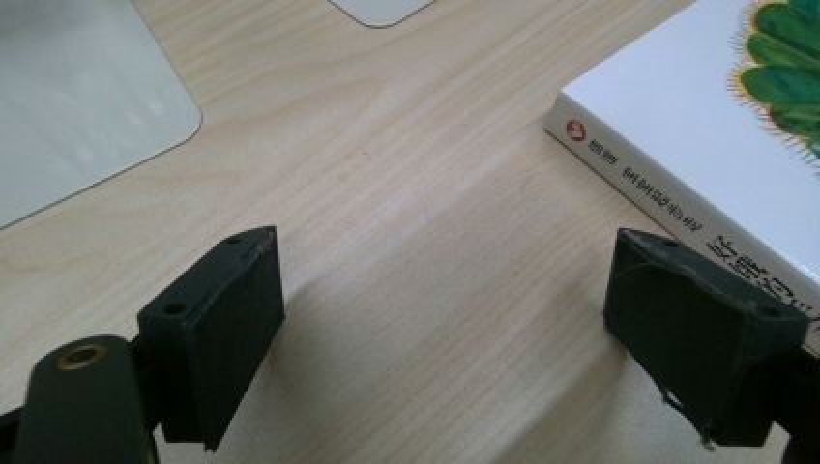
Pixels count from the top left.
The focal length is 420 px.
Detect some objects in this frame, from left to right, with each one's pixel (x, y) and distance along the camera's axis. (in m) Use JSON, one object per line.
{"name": "white flat board", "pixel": [87, 93], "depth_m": 0.138}
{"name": "white book", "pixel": [708, 122], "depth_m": 0.109}

